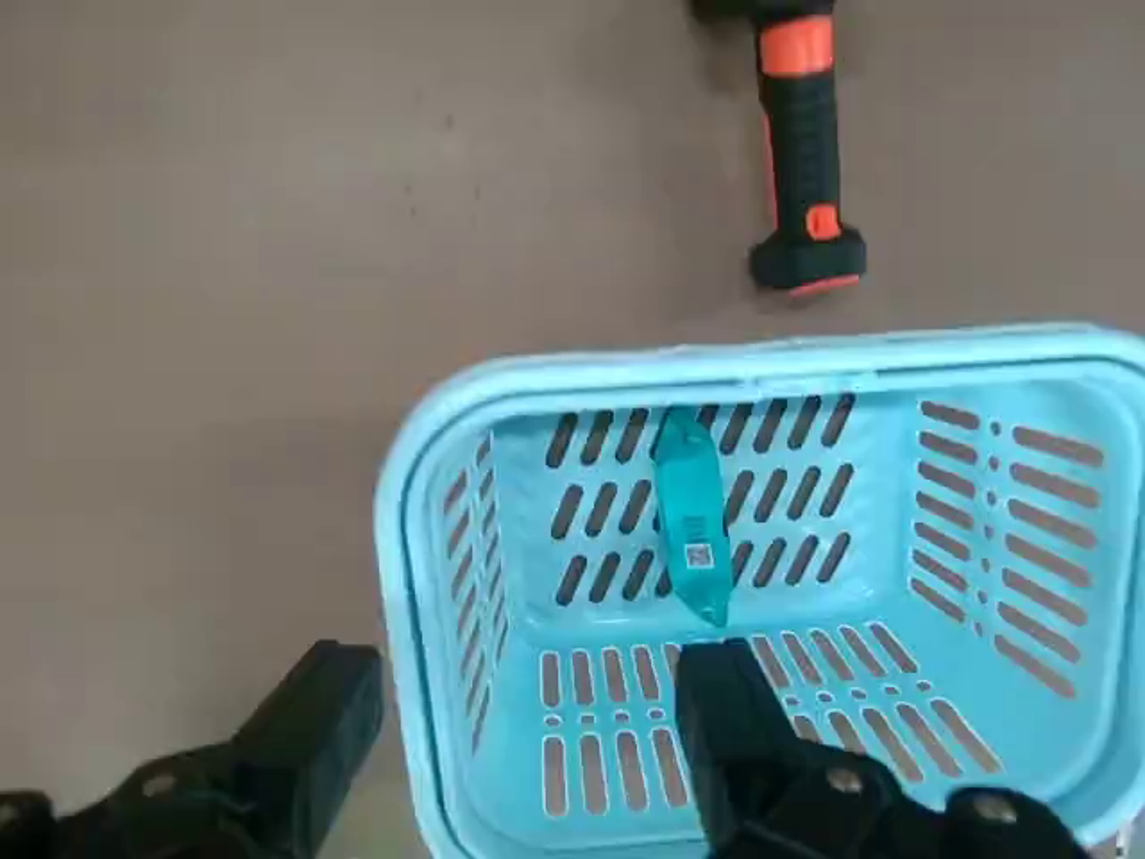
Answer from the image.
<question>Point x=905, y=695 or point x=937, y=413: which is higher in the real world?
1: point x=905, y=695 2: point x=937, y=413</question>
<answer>1</answer>
